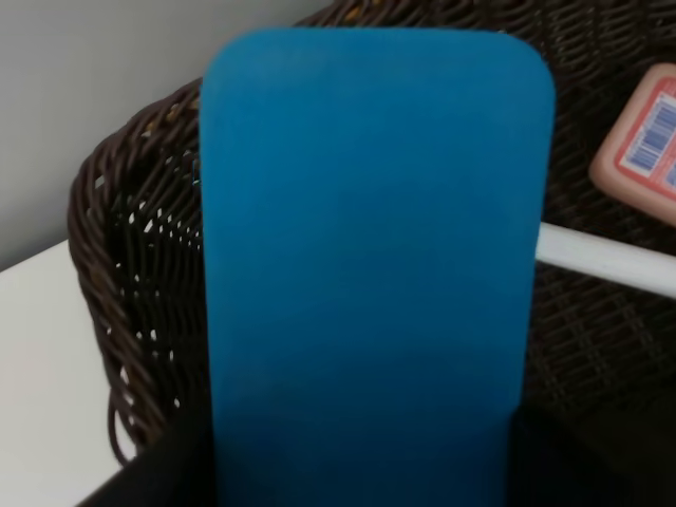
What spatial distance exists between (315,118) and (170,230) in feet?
0.606

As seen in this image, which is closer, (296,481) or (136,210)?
(296,481)

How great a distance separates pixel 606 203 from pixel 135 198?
0.196m

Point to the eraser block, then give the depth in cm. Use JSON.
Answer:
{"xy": [375, 265], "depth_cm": 9.3}

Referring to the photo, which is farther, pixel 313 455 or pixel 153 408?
pixel 153 408

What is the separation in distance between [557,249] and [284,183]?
200 mm

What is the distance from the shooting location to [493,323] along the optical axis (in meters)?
0.096

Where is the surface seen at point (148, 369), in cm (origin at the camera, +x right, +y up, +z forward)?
(-6.5, -4.0, 22.1)

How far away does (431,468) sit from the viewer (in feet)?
0.331

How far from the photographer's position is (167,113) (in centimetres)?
23.5

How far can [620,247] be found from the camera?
0.858ft

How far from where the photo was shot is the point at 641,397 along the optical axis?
0.876ft

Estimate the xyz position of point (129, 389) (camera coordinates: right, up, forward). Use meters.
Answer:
(-0.069, -0.046, 0.216)

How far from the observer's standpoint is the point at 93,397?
0.332 meters

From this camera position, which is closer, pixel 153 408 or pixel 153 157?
pixel 153 408

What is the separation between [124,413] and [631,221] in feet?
0.709

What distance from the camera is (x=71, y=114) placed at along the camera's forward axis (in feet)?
1.040

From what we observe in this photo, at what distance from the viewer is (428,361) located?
9.7 cm
